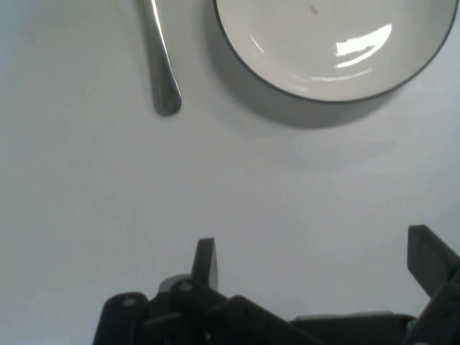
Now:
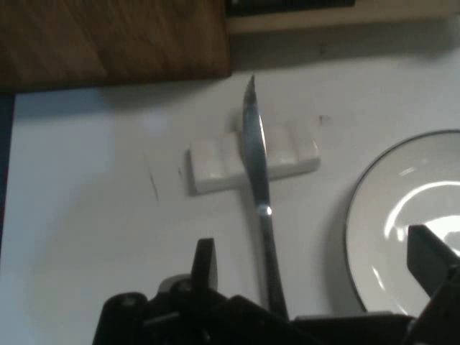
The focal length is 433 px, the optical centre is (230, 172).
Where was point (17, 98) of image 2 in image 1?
out of view
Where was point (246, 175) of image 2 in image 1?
out of view
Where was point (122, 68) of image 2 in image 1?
out of view
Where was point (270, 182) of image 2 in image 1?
out of view
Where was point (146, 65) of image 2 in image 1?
out of view
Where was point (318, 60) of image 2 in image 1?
out of view
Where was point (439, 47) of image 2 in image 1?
out of view
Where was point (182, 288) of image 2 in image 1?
on the gripper
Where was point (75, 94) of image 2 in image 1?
out of view
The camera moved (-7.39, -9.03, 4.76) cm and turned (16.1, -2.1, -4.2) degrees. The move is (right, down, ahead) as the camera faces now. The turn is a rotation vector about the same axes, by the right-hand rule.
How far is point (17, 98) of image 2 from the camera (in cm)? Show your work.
Match in image 1: out of view, so can't triangulate
Depth by eye ≈ 41.1 cm
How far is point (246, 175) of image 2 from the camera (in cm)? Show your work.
Match in image 1: out of view, so can't triangulate
Depth by eye ≈ 34.9 cm
